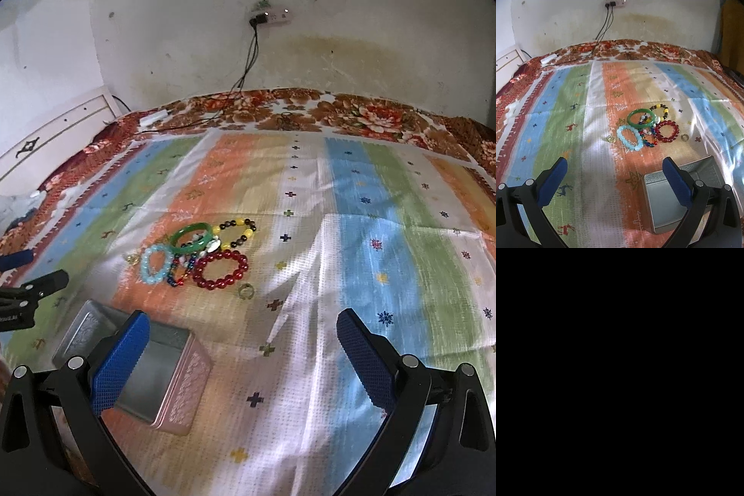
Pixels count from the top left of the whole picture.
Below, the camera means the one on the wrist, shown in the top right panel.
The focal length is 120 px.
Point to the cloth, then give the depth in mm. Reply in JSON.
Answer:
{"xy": [584, 133], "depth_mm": 276}

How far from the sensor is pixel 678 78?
51.3cm

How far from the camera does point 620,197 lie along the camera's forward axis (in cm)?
18.1

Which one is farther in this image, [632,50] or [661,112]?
[632,50]

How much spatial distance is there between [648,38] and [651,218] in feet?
3.771

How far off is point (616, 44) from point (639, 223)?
104.2 centimetres

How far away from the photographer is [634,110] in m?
0.334

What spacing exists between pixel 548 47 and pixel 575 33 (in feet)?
0.919

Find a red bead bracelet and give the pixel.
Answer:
[666,131]

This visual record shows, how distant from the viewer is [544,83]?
1.592ft

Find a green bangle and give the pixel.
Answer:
(640, 118)

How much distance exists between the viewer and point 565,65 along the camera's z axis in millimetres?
632

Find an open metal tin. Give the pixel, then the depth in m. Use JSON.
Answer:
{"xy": [675, 205], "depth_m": 0.160}

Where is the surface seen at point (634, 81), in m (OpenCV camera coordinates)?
(0.063, -0.175, 0.460)

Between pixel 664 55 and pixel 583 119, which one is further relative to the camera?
pixel 664 55

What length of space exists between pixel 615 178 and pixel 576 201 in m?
0.086

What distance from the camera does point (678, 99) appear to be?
380mm

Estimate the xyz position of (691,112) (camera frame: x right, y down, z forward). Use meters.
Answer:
(0.234, -0.037, 0.333)

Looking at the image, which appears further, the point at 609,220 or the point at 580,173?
the point at 580,173

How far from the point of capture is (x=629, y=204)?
0.560 feet

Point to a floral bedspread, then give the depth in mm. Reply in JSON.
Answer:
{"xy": [651, 50], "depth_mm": 775}

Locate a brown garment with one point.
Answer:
(736, 38)

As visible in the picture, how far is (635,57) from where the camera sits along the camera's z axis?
2.290ft
